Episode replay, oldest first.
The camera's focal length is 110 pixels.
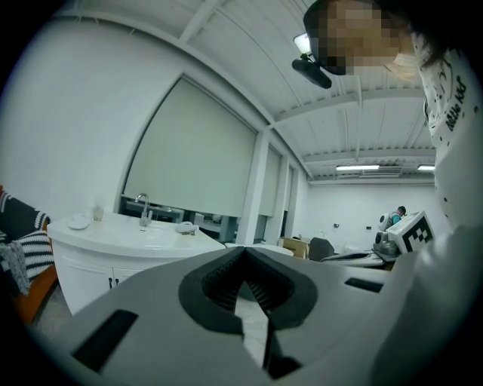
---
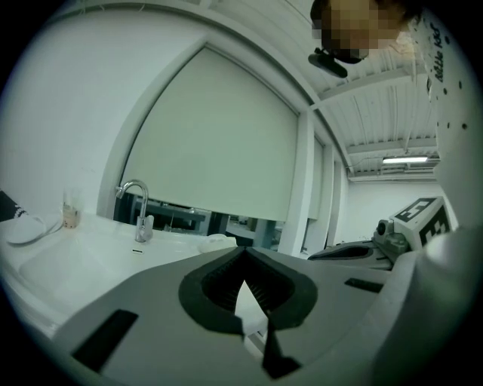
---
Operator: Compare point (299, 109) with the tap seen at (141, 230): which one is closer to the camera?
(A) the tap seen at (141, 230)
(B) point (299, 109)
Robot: (A)
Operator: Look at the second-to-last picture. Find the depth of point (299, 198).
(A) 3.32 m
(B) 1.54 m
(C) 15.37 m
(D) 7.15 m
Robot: (A)
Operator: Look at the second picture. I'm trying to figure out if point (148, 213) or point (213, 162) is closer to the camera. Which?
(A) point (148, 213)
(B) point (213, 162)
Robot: (B)
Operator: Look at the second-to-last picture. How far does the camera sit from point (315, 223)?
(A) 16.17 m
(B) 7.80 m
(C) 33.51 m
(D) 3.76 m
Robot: (D)
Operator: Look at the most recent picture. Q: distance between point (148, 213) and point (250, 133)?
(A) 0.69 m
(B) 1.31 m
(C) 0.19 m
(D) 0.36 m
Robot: (B)
